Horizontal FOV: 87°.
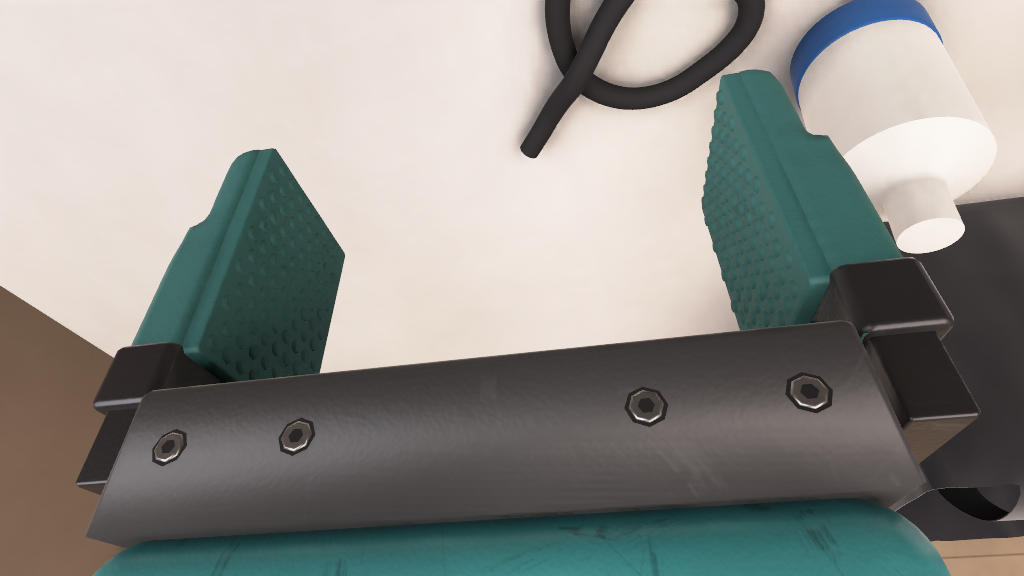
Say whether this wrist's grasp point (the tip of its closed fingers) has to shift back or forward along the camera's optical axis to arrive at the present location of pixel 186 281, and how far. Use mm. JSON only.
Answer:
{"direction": "back", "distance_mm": 31}

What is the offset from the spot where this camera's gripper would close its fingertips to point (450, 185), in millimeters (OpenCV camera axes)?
(-45, -53, 289)

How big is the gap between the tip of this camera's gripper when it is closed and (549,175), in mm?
290

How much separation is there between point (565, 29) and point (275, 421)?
0.962 ft

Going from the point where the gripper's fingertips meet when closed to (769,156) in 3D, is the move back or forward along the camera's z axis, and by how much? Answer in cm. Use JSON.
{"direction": "back", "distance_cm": 3.7}

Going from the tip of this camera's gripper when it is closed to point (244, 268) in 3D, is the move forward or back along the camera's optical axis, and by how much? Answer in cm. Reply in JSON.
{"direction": "back", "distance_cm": 2.6}

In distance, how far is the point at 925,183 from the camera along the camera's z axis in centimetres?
25.4

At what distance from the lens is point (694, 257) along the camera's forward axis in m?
0.49

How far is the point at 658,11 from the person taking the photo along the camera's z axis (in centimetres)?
31.3

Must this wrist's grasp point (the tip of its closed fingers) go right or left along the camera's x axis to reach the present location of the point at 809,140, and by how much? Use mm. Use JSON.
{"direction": "right", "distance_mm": 53}

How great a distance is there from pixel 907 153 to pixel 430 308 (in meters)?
0.41

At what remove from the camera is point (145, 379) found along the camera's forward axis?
0.09 meters

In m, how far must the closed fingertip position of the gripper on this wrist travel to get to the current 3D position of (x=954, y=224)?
0.23

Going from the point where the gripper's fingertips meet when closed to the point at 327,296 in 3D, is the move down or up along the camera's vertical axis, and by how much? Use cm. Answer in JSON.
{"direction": "down", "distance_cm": 2.8}

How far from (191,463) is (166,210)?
442mm

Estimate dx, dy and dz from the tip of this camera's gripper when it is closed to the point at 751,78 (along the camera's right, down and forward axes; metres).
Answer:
(0.048, -0.014, -0.025)

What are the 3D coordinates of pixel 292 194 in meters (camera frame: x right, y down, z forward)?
(-0.051, -0.022, 0.125)

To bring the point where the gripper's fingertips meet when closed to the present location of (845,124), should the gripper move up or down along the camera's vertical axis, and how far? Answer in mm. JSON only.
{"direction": "up", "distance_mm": 57}

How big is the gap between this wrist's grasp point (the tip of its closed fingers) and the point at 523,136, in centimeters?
26.6

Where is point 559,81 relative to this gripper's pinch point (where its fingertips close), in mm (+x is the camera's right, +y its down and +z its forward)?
(33, -106, 219)
